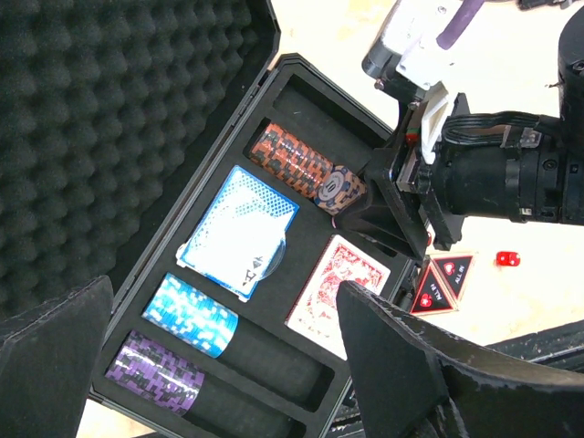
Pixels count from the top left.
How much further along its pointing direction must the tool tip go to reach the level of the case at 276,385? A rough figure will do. 0.04 meters
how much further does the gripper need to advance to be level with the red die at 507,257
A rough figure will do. 0.19 meters
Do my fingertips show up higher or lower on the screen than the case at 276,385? Higher
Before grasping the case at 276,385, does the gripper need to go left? No
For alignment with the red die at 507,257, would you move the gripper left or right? Right
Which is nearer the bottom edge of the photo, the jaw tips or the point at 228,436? The point at 228,436
